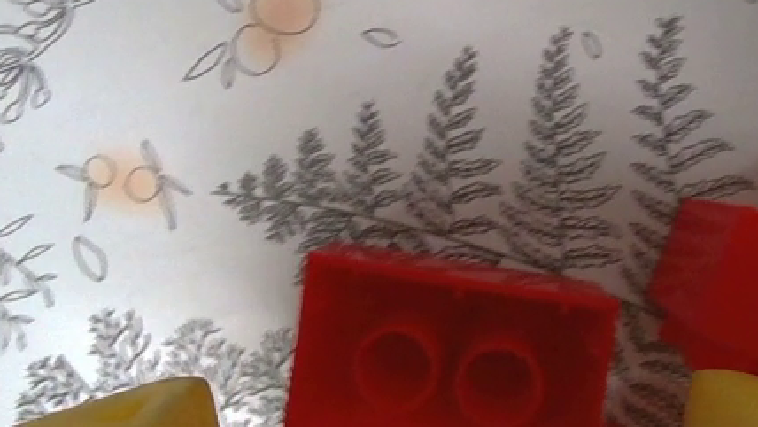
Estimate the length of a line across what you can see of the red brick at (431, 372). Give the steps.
Physical size ≈ 4.8 cm
Endpoints: (294, 351), (605, 400)
Apparent size = √((605 - 294)² + (400 - 351)²) = 315 px
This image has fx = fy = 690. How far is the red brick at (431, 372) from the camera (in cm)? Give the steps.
Depth = focal length · physical size / apparent size = 690 · 4.8 / 315 = 10.5 cm
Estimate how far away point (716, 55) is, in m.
0.126
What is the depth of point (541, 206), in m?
0.127
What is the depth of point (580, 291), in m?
0.109
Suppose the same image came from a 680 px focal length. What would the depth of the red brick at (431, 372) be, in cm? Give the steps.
Depth = focal length · physical size / apparent size = 680 · 4.8 / 315 = 10.4 cm
